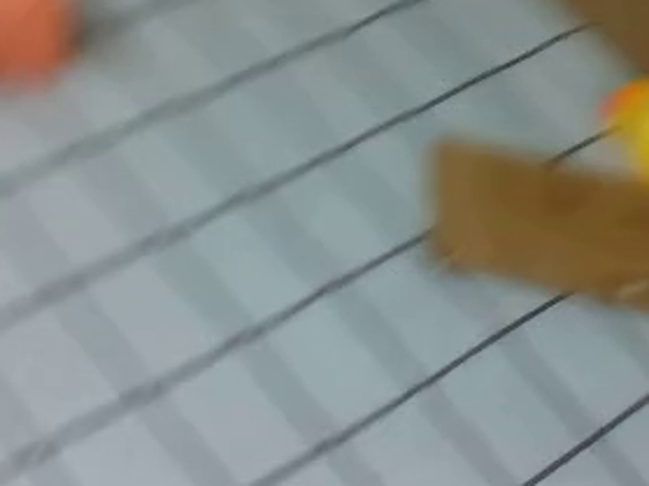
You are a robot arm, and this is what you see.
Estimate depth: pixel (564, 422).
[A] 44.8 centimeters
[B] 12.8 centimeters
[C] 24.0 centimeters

A

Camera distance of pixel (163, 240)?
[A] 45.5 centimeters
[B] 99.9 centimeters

A

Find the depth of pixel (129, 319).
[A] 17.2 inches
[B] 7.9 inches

A

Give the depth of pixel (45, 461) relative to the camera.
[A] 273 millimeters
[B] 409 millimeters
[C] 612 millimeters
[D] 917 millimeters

B

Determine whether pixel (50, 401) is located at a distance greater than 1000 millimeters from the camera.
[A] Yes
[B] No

B

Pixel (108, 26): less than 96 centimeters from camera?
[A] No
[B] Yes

B

